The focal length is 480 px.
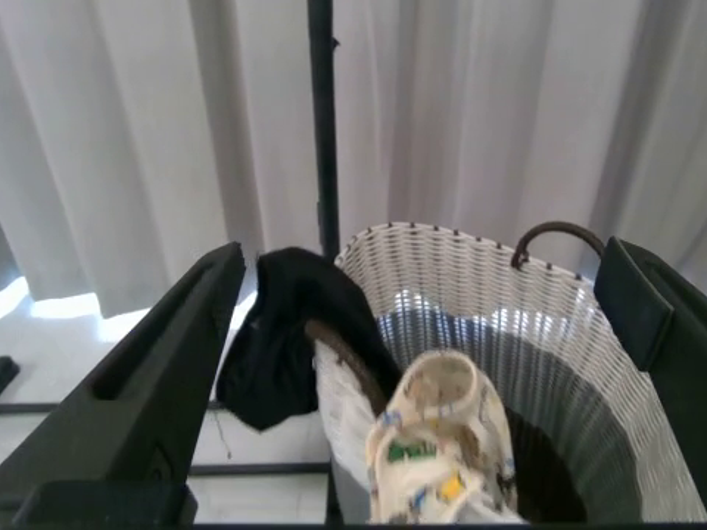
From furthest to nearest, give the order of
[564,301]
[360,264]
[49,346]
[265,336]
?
[49,346], [360,264], [564,301], [265,336]

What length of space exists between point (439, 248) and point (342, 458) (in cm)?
32.5

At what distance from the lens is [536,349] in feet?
2.16

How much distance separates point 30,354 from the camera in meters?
1.09

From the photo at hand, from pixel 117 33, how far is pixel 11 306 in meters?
0.74

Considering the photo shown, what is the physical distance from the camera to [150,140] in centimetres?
95.4

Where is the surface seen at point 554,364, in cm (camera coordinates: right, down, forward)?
(27.9, 13.8, 64.2)

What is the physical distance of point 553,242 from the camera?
99.0cm

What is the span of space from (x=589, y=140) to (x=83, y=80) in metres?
0.95

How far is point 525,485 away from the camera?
0.73 meters

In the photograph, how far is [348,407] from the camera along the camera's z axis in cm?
46.4

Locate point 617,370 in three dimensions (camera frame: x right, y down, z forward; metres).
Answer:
(0.309, 0.123, 0.534)

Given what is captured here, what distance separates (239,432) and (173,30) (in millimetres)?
741

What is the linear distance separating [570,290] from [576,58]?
1.591ft

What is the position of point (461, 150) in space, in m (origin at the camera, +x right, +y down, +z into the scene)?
(0.213, -0.224, 0.922)

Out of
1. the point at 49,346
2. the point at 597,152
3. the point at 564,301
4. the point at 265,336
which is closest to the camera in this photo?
the point at 265,336

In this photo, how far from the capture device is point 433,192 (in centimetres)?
98.3

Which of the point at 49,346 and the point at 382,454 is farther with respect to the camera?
the point at 49,346

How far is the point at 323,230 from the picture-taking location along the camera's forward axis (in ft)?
2.09

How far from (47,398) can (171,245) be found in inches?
15.44

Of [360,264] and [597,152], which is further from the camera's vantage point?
[597,152]

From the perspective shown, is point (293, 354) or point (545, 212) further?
point (545, 212)

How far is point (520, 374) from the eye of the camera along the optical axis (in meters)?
0.70
